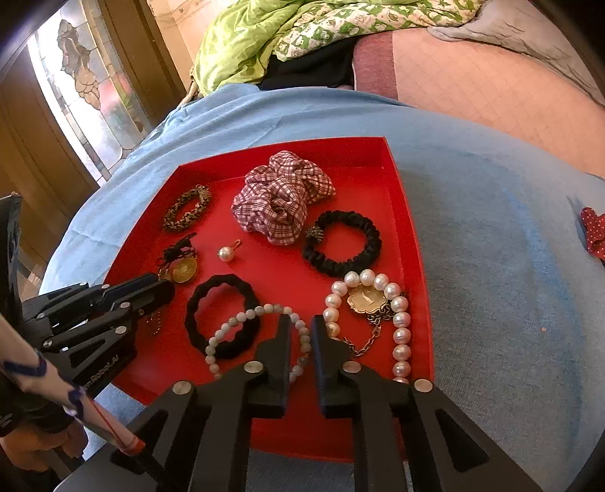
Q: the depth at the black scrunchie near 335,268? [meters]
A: 0.147 meters.
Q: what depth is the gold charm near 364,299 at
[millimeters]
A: 132 millimeters.
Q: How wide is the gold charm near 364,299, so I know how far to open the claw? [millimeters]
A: 19 millimeters.
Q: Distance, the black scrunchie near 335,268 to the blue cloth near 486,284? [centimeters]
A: 11.1 centimeters.
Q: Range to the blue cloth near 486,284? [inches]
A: 4.8 inches.
